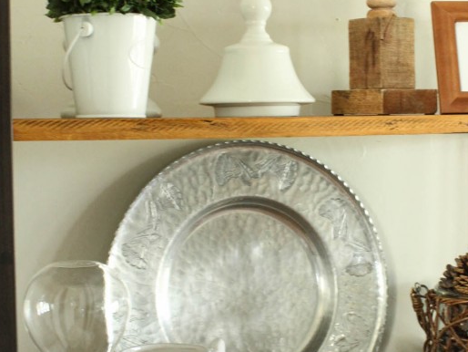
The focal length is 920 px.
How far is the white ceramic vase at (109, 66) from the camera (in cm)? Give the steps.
Edge pixels: (109, 13), (109, 118)
Physical size ≈ 10.6 cm
Apparent size = 118 − 13 = 105 px
Depth = focal length × physical size / apparent size = 920 × 10.6 / 105 = 92.9 cm
